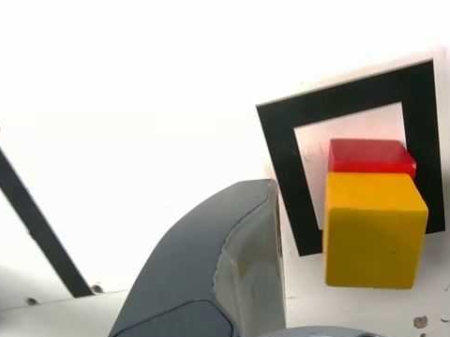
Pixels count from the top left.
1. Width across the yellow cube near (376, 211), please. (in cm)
4.0
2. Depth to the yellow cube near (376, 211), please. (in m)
0.148
